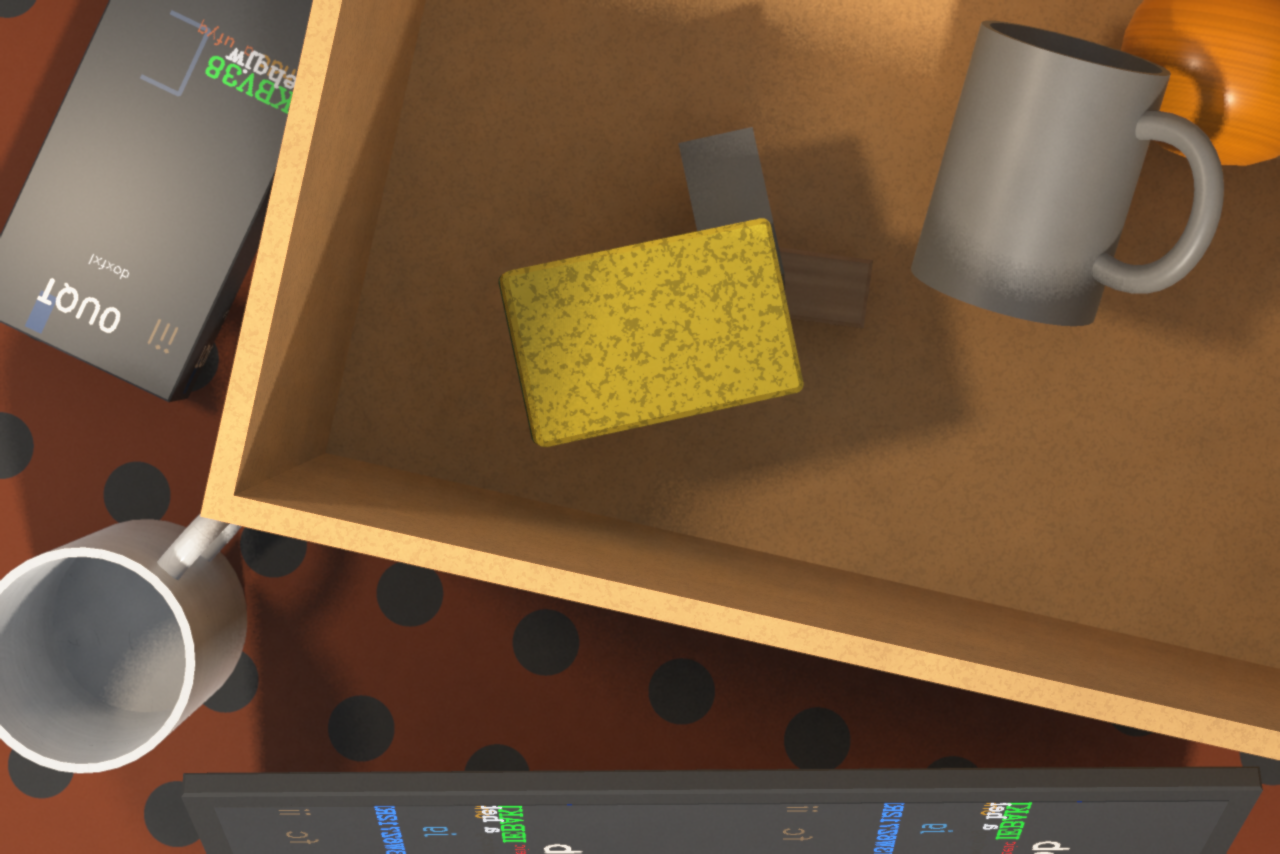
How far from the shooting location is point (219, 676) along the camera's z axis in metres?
0.916

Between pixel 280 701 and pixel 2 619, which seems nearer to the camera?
pixel 2 619

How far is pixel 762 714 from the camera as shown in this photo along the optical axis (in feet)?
3.154

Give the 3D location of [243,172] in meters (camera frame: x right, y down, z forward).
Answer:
(-0.145, -0.093, 0.911)

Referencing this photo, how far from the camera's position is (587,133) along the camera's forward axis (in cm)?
94.8

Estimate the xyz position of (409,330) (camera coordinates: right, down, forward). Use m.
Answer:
(-0.088, -0.037, 0.951)

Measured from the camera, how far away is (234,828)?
31.45 inches

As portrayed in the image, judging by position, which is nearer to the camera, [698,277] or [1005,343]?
[698,277]

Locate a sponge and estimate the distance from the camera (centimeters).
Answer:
[650, 332], 85.8 centimeters

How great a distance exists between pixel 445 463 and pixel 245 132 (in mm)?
146

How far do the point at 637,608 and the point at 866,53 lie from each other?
29.8 centimetres

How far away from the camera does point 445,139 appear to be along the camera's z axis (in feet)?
3.110

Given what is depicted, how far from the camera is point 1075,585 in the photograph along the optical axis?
956 mm

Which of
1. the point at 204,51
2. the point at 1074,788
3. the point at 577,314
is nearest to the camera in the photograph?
the point at 1074,788

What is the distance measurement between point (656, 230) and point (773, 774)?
253mm

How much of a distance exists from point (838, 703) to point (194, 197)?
1.014 ft

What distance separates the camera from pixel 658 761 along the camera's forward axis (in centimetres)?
96.2

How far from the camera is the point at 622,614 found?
959 mm
